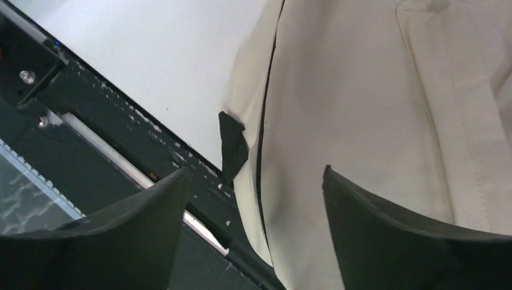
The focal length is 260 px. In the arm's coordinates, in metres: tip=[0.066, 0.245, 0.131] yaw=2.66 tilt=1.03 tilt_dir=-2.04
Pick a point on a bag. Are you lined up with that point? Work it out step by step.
Bag: pixel (375, 109)
Where the gripper would land if lowered straight down: (259, 178)
Gap right in the picture ≈ 0.120 m
Gap up in the picture ≈ 0.069 m
Picture right, in the arm's axes = (cos(yaw), sin(yaw)) = (cos(2.66), sin(2.66)) = (-0.886, 0.463)
Picture up, in the arm's axes = (-sin(yaw), cos(yaw)) = (-0.463, -0.886)
Move = gap right * picture right + gap up * picture up = 0.120 * (-0.886, 0.463) + 0.069 * (-0.463, -0.886) = (-0.138, -0.006) m
New position = tip + move = (0.066, 0.245) + (-0.138, -0.006) = (-0.072, 0.239) m
Length of the move = sqrt((-0.138)^2 + (-0.006)^2) = 0.138 m
Lined up (within 0.02 m)? 0.138 >= 0.02, so no
